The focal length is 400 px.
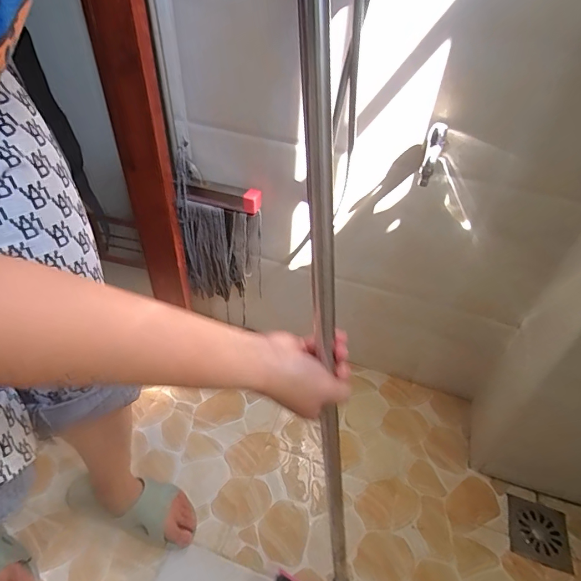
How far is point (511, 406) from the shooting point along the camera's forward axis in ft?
2.852

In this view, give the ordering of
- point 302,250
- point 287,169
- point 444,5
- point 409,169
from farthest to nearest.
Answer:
point 302,250 > point 287,169 > point 409,169 > point 444,5

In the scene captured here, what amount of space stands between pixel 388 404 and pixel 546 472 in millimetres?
350

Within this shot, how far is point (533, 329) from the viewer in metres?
0.825

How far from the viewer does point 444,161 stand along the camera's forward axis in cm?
68.3

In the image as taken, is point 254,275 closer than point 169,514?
No

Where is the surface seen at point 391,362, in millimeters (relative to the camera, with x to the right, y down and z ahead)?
(262, 188, 1041)

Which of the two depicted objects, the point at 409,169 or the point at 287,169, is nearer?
the point at 409,169

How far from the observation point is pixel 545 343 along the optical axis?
0.814m

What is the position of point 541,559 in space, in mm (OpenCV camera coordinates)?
(496, 531, 794)

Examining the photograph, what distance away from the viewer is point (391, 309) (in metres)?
0.932

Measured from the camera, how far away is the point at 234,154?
2.665ft

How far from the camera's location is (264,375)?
0.309 m

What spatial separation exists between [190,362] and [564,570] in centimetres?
92.0

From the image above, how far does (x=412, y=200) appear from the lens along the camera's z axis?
0.740 meters

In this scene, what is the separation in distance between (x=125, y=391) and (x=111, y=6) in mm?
544

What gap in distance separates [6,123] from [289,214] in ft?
1.784

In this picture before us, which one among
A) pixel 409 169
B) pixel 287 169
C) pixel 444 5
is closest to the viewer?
pixel 444 5

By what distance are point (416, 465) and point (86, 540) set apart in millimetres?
688

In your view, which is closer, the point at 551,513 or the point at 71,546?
the point at 71,546

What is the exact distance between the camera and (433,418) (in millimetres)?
996

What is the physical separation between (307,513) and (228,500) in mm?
165

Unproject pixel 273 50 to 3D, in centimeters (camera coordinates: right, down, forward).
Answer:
(-2.7, -37.8, 63.1)
